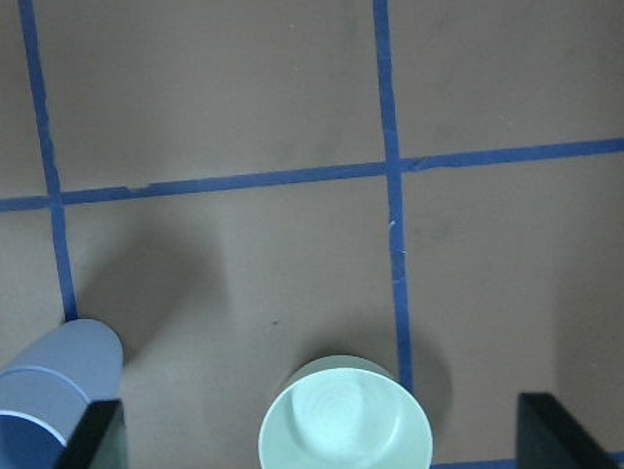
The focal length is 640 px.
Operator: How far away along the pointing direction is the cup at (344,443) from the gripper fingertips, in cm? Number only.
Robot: 31.4
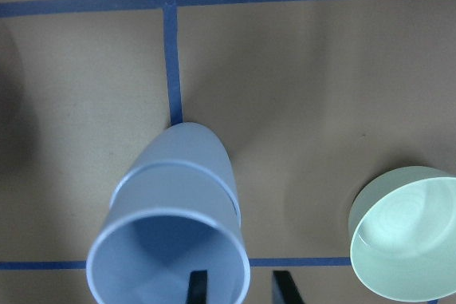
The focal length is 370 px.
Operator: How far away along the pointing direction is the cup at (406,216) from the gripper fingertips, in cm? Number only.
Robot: 16.8
